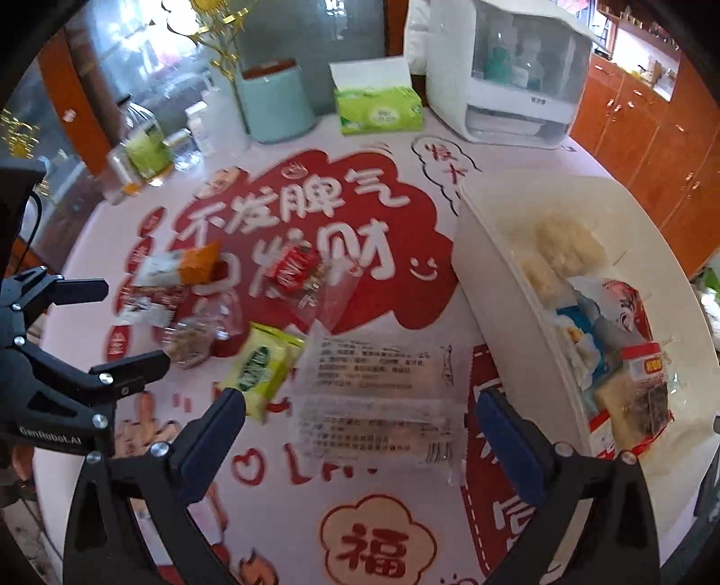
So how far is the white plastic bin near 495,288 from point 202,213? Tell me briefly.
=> The distance of the white plastic bin near 495,288 from point 202,213 is about 13.7 inches.
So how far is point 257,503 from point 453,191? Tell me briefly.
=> The distance of point 257,503 from point 453,191 is about 14.4 inches.
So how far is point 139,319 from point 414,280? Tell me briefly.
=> The distance of point 139,319 from point 414,280 is about 11.1 inches.
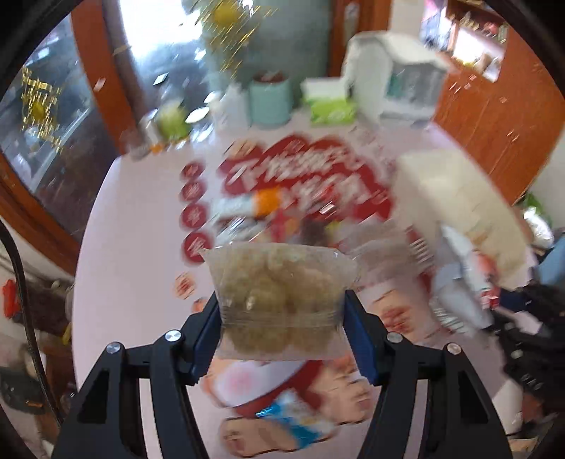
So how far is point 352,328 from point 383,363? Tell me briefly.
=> The distance of point 352,328 from point 383,363 is about 1.1 inches.
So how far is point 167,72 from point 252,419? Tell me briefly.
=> The distance of point 167,72 from point 252,419 is about 29.3 inches.
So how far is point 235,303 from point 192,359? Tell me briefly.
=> The distance of point 235,303 from point 192,359 is about 1.4 inches.
